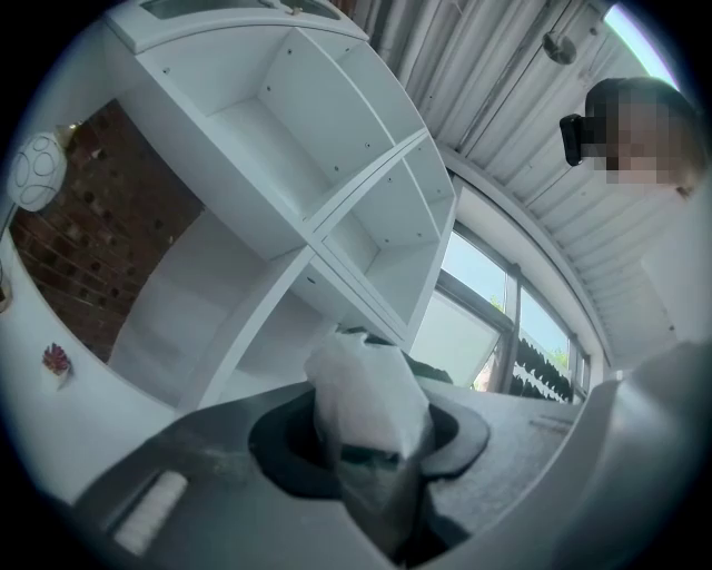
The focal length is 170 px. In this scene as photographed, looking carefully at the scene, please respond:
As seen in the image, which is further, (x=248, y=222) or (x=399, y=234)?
(x=399, y=234)

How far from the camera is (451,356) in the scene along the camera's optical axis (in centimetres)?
107.3

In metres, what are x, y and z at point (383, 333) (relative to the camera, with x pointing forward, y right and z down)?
(0.301, 0.043, 0.084)

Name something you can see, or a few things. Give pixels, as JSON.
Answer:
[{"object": "pack", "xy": [364, 395]}]

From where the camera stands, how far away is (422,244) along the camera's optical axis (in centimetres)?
50.0

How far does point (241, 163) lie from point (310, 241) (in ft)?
0.391

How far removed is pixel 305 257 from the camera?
193mm

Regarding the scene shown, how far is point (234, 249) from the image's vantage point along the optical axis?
0.439 metres

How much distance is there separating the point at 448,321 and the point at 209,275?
4.370 feet

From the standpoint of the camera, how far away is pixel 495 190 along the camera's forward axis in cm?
101.8

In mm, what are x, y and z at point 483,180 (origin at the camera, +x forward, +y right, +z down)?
(1019, 977, -847)

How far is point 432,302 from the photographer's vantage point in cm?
113.1

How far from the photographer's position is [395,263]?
0.522 m

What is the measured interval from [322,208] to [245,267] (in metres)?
0.387

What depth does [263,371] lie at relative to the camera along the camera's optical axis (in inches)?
13.80

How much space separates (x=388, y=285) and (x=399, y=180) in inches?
11.07

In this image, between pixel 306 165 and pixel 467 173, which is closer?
pixel 306 165

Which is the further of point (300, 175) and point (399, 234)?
point (399, 234)
